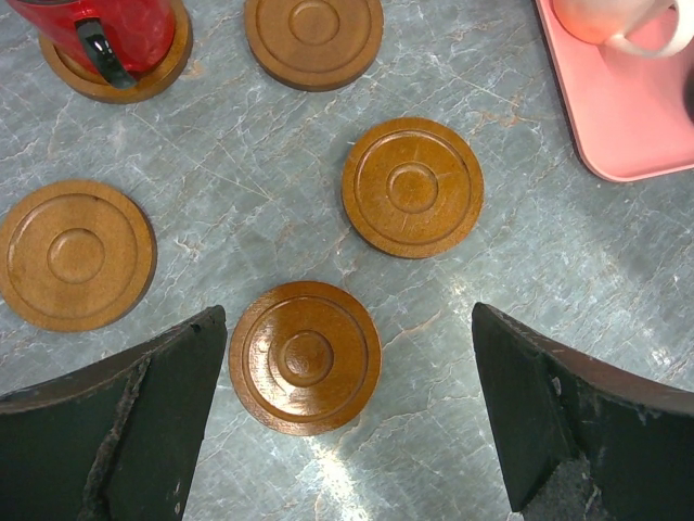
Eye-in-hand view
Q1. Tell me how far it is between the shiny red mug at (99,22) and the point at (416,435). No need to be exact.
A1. Roughly 34 cm in a straight line.

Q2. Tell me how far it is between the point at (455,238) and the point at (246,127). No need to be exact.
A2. Roughly 18 cm in a straight line.

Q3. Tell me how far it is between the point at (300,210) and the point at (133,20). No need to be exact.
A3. Roughly 16 cm in a straight line.

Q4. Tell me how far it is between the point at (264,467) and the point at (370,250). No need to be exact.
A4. Roughly 18 cm in a straight line.

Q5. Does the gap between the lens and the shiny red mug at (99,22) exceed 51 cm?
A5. nope

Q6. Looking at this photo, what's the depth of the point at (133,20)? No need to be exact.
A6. I'd say 27 cm.

